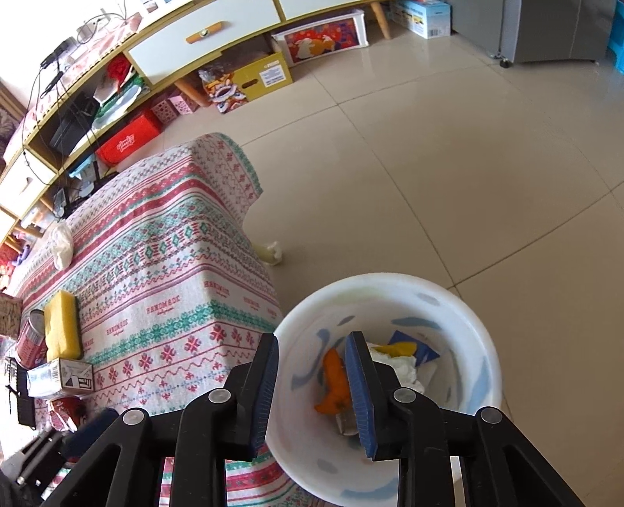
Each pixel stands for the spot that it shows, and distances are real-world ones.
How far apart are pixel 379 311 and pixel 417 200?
38.0 centimetres

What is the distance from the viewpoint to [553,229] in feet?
1.61

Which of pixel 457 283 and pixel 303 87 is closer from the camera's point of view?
pixel 457 283

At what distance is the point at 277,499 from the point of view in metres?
0.17

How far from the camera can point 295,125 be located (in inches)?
30.26

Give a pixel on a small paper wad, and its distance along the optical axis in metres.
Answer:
[404,369], 0.284 metres

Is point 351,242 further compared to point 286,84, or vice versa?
point 286,84

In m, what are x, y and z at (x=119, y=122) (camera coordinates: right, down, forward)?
(-0.763, -0.554, 0.856)

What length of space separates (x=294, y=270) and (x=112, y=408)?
17.15 inches

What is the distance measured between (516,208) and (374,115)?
444 millimetres

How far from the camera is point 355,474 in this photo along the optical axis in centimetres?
20.5

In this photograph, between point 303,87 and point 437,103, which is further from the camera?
point 303,87

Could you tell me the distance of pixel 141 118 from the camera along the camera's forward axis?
2.826 feet

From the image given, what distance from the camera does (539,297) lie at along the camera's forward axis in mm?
450

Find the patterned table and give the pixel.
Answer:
[156,273]

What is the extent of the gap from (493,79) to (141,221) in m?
1.06

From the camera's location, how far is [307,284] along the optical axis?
0.58 m

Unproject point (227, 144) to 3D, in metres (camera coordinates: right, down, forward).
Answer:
(-0.140, -0.192, 0.430)

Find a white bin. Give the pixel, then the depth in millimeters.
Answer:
(488,351), 180 millimeters

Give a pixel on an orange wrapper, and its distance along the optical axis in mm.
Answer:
[334,378], 311 mm

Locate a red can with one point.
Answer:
[29,339]

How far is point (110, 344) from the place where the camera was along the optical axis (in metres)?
0.25
